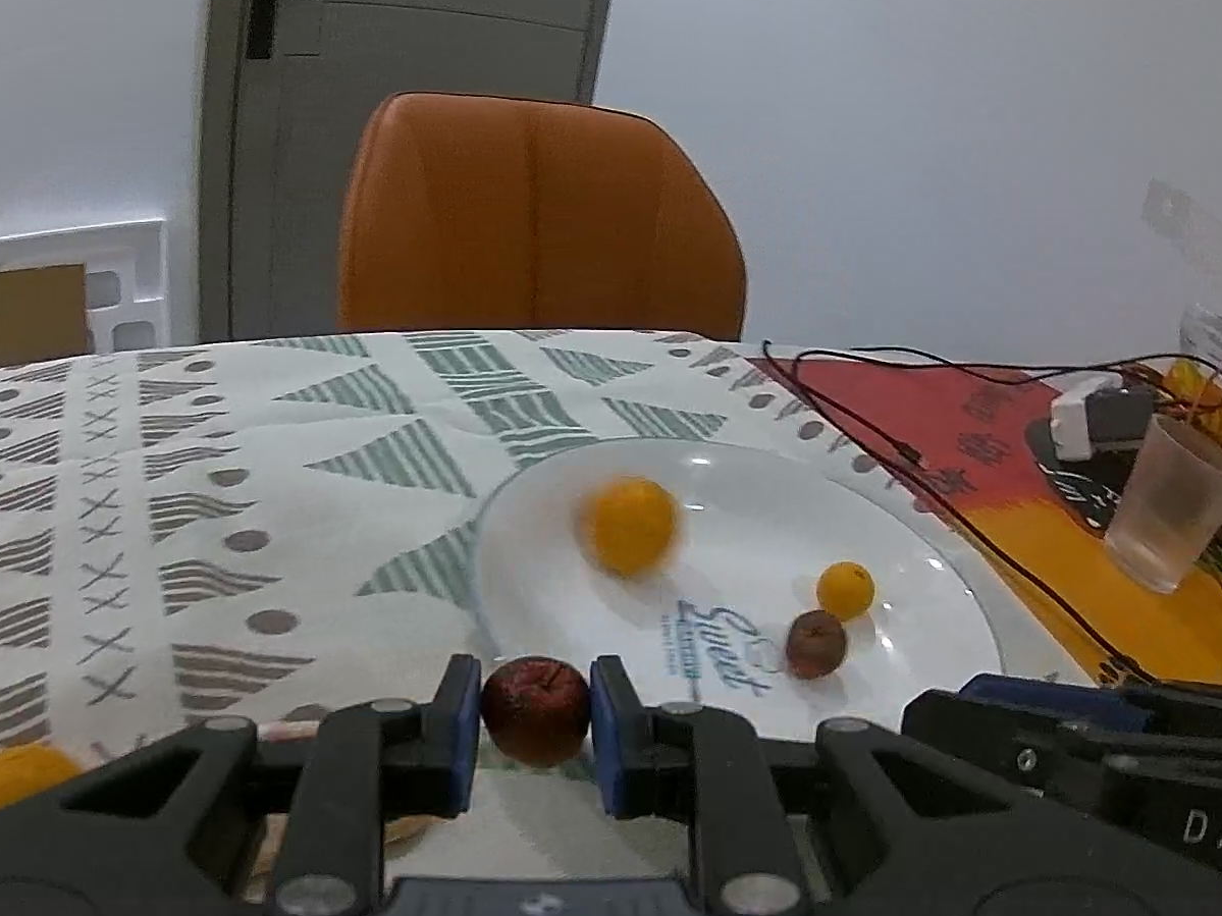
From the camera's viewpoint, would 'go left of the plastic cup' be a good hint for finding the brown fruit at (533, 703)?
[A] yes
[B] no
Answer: A
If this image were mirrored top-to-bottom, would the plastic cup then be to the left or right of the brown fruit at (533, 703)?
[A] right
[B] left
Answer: A
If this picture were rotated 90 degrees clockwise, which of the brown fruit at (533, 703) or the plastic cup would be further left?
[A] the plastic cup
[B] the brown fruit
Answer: B
